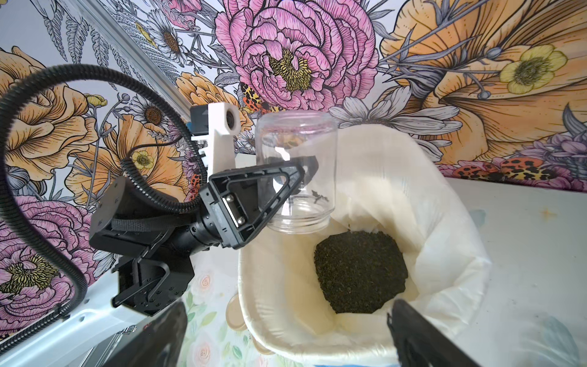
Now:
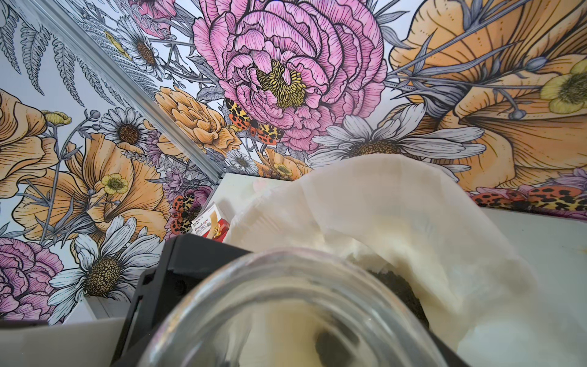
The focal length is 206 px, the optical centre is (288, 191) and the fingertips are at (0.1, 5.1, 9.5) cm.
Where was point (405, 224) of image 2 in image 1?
[388, 183]
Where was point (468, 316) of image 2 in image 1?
[425, 240]
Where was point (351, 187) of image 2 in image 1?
[344, 151]
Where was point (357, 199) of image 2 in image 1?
[350, 162]
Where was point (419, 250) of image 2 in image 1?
[399, 205]
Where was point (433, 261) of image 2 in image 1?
[408, 212]
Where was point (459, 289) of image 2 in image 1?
[422, 225]
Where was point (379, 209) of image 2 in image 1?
[368, 172]
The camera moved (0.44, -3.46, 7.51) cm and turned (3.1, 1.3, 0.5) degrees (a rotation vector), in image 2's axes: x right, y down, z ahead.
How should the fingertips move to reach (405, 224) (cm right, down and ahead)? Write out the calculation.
Match in image 1: (388, 183)
Lens distortion: small, but non-square pixels can throw off triangulation
Depth by eye ≈ 25.9 cm
Right of the camera ≈ 14.8 cm
Down from the camera ≈ 3.8 cm
From the fingertips = (right, down, depth) − fingertips = (14.8, 3.8, 25.9) − (0.1, 5.1, 9.5) = (14.7, -1.3, 16.4) cm
Is that point where the fingertips would close? no
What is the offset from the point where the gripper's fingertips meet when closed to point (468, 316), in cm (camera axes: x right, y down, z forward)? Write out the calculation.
Match in image 1: (425, 240)
Lens distortion: small
With the camera's turn undone = (425, 240) rotated by (-3.1, -1.3, -0.5) degrees = (421, 250)
Disparity in y = 250 − 316 = -66 px
Pixels from centre = 250 − 191 = 59 px
Depth = (focal length × move down − pixels from centre × move ahead) / disparity = (206 × (-3.46) − 59 × 7.51) / (-66) = (-712.76 − 443.09) / (-66) = -1155.85 / (-66) = 17.5 cm
Right of the camera ≈ 15.4 cm
Down from the camera ≈ 9.8 cm
From the fingertips = (right, down, depth) − fingertips = (15.4, 9.8, 17.5) − (0.1, 5.1, 9.5) = (15.3, 4.7, 8.0) cm
Is that point where the fingertips would close? no
